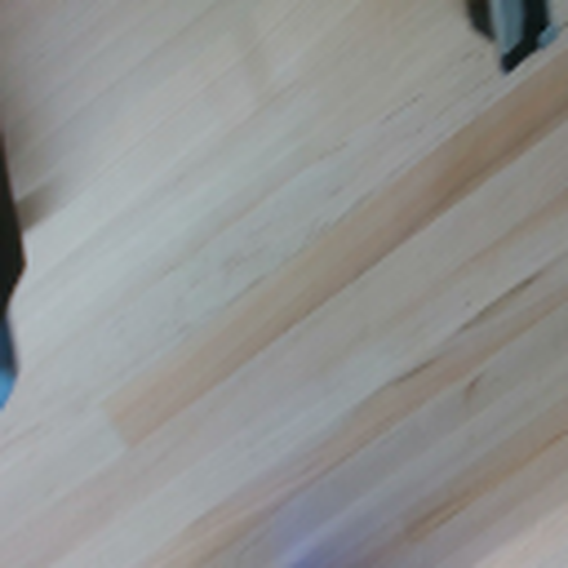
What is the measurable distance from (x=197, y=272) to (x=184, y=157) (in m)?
0.06

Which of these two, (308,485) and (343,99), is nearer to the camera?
(343,99)

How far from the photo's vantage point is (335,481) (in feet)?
1.38

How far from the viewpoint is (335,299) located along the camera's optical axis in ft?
1.17

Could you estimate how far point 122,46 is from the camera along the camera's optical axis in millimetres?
272

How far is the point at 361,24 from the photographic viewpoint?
292 millimetres

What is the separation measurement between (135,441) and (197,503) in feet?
0.21

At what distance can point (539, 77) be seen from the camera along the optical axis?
0.33 meters

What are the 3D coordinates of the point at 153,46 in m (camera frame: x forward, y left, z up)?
(0.275, 0.066, 0.088)

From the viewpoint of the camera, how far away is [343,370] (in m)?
0.38

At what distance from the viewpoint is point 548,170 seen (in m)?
0.35

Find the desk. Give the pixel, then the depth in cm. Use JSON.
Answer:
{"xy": [290, 290], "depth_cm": 34.7}

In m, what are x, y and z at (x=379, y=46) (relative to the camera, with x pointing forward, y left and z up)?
(0.299, -0.051, 0.096)

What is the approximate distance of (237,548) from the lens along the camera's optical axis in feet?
1.40

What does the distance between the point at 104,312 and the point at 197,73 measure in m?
0.12

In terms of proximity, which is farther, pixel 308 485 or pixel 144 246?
pixel 308 485

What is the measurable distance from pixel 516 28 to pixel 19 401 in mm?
318
